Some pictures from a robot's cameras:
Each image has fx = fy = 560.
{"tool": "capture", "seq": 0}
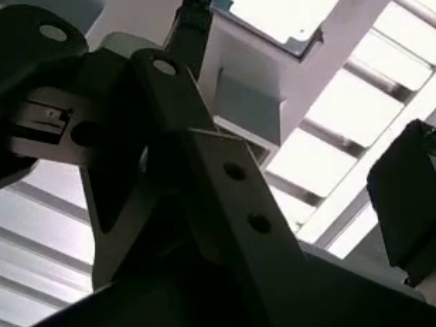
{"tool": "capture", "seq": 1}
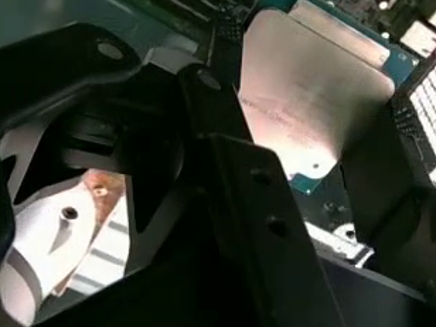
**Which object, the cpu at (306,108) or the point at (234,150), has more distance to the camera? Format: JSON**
{"answer": "cpu at (306,108)"}

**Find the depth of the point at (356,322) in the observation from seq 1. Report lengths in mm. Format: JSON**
{"answer_mm": 78}

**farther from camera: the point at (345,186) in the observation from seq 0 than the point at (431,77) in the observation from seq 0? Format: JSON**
{"answer": true}

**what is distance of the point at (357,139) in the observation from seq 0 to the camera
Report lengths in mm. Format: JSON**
{"answer_mm": 292}

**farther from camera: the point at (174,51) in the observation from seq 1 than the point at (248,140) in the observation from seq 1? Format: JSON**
{"answer": true}

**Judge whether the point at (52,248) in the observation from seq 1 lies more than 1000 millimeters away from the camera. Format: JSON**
{"answer": false}

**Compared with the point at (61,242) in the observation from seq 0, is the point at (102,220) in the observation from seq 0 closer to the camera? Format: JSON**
{"answer": true}

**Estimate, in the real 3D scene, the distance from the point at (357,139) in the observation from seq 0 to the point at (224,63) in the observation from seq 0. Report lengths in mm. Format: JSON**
{"answer_mm": 83}

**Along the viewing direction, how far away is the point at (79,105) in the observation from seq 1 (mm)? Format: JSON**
{"answer_mm": 100}

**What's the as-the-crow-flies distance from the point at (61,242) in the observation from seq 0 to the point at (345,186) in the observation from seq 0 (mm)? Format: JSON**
{"answer_mm": 174}

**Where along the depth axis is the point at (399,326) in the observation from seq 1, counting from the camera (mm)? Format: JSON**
{"answer_mm": 81}

